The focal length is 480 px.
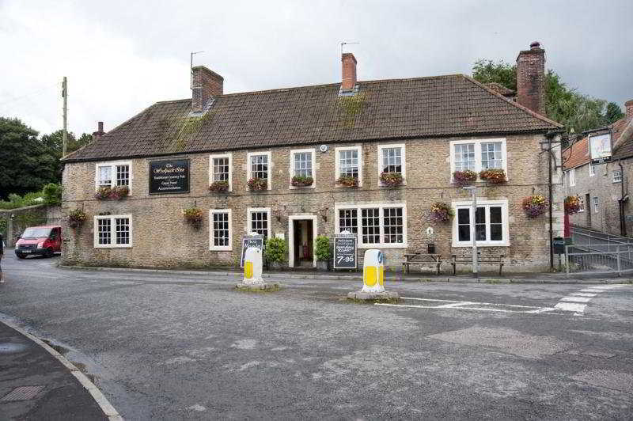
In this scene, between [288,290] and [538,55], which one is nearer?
[288,290]

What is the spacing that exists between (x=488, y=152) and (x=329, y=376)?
57.2 feet

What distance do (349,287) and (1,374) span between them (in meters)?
10.7

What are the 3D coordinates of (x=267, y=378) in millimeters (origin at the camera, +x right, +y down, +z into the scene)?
(-611, 2110, 6055)

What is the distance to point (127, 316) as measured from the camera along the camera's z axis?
35.0ft

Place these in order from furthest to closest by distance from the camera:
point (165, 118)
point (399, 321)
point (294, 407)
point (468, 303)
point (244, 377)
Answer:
point (165, 118) → point (468, 303) → point (399, 321) → point (244, 377) → point (294, 407)

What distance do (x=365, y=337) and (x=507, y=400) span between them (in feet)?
10.4

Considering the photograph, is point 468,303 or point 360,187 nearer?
point 468,303

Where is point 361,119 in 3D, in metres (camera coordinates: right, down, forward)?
(2.22, -4.42, 23.53)

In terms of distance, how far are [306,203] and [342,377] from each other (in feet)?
56.4

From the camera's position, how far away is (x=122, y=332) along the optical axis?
9070mm

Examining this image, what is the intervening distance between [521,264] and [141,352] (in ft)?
56.3

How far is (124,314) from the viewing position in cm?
1088

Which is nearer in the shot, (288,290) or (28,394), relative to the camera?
(28,394)

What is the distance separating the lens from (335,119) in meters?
24.0

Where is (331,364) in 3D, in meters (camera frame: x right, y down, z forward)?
(0.20, 2.10, 6.59)

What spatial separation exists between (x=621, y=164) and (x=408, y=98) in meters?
19.2

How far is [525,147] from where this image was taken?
68.0 ft

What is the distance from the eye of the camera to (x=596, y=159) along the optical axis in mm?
20125

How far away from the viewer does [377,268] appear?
1204 centimetres

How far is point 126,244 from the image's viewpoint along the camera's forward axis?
84.7 ft

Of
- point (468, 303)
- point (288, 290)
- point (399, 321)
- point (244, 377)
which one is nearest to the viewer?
point (244, 377)

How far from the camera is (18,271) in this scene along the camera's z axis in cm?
2178
